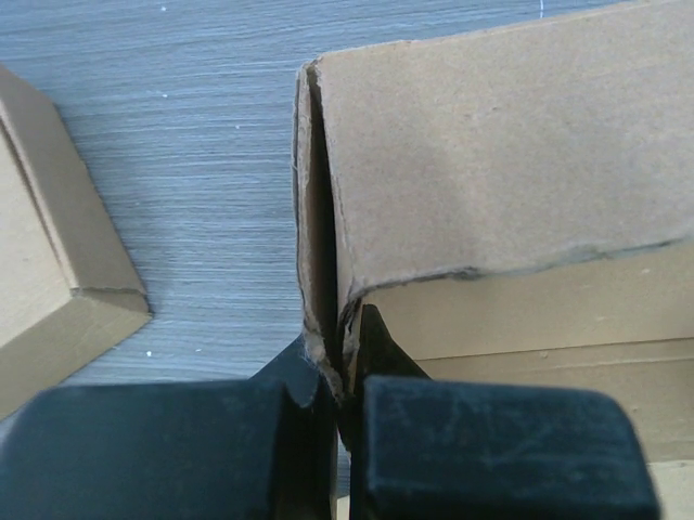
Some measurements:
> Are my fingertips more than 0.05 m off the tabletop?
Yes.
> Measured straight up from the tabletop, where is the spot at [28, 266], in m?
0.061
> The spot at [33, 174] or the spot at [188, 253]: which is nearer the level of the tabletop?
spot at [188, 253]
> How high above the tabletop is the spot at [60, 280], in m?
0.061
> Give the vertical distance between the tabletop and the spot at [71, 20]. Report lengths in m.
0.000
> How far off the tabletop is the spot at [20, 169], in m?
0.061
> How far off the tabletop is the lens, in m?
0.262
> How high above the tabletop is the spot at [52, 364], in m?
0.024
